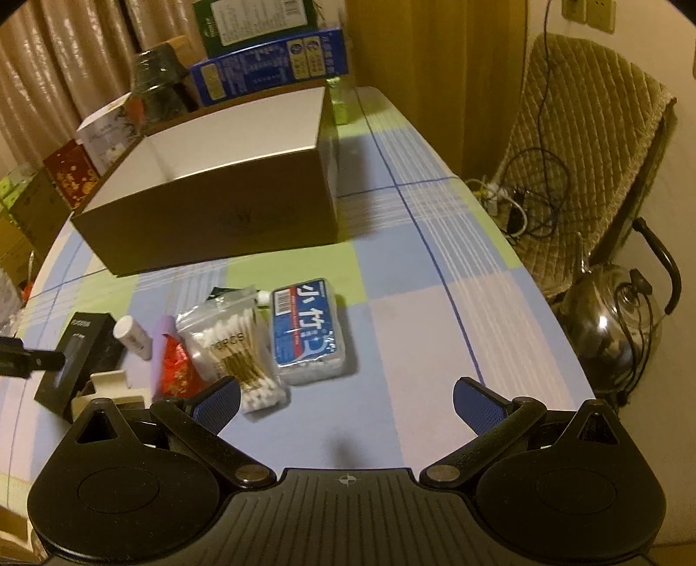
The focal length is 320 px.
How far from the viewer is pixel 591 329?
18.17 inches

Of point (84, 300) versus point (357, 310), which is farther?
point (84, 300)

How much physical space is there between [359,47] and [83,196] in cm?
74.0

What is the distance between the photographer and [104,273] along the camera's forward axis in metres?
0.406

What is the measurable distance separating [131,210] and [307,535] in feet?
1.237

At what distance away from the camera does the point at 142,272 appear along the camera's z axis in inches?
15.27

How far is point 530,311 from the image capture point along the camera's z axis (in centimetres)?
26.8

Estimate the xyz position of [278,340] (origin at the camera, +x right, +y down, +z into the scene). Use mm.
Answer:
(-55, 31, 254)

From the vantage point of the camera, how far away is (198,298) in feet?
1.117

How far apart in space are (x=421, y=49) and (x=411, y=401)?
0.808m

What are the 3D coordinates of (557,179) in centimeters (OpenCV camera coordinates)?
(51.7, -29.9, 63.7)

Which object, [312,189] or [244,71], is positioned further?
[244,71]

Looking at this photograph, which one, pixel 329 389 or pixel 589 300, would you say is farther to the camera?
pixel 589 300

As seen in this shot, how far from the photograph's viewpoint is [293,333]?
0.838 ft

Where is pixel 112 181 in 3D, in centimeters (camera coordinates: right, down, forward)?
(-36.2, -18.5, 38.1)

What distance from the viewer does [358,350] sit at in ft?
0.898

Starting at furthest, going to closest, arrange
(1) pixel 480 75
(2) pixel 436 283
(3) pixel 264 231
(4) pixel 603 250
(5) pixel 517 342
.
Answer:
(1) pixel 480 75
(4) pixel 603 250
(3) pixel 264 231
(2) pixel 436 283
(5) pixel 517 342

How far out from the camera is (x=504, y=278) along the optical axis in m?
0.295

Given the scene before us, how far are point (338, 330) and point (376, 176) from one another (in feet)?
0.869

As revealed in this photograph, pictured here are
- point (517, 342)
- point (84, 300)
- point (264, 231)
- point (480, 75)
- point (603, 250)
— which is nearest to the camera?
point (517, 342)

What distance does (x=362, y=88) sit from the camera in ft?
2.218

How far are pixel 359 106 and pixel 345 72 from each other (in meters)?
0.132

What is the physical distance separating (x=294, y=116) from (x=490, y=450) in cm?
52.2
